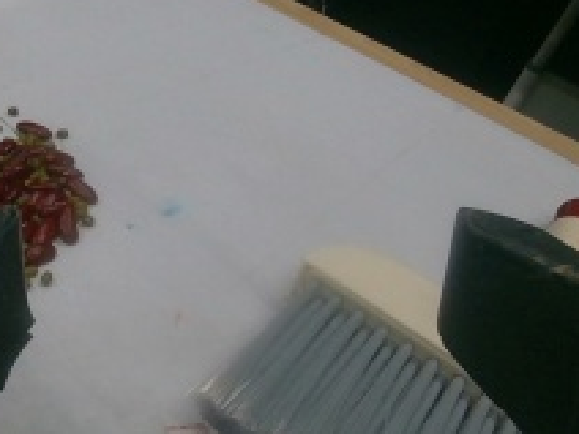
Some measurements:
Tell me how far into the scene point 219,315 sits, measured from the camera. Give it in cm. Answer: 21.7
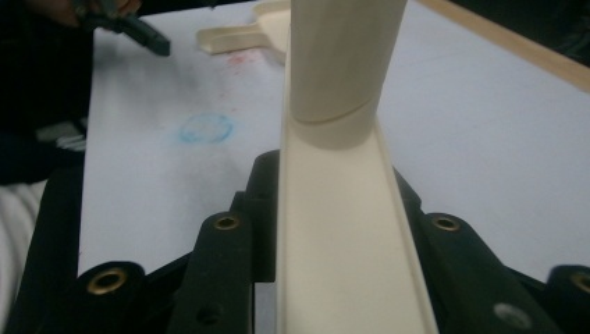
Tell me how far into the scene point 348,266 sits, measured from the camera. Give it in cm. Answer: 6.8
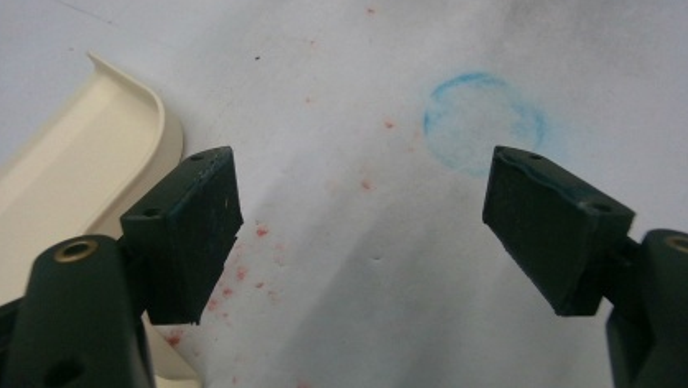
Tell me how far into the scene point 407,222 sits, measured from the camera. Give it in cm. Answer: 13.3
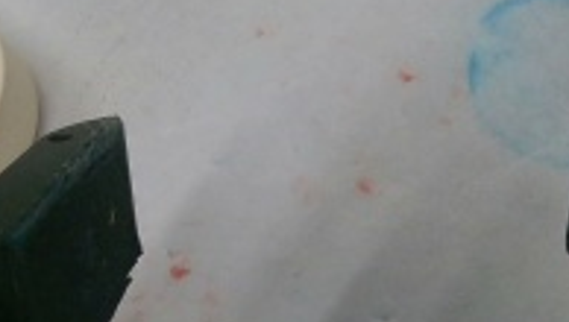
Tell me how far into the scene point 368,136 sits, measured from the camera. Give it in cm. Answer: 14.5
